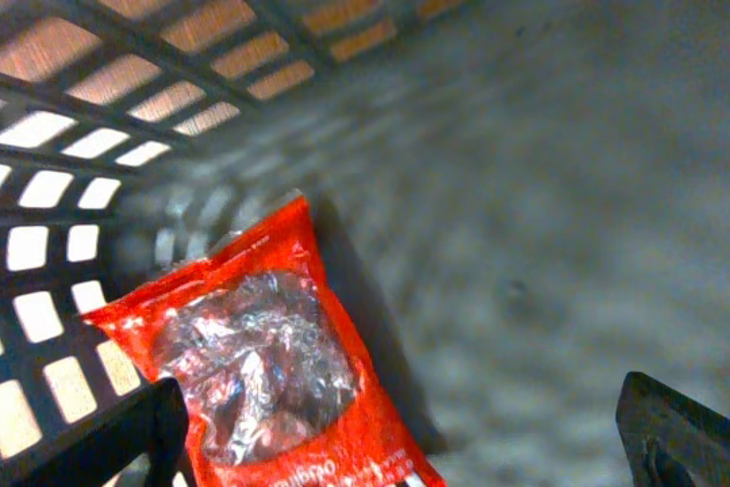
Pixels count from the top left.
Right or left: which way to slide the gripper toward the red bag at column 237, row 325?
Looks like left.

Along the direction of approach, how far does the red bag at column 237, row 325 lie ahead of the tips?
8.2 centimeters in the pointing direction.

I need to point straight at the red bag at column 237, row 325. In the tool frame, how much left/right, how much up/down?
Move 7.1 centimeters left and 4.1 centimeters down.

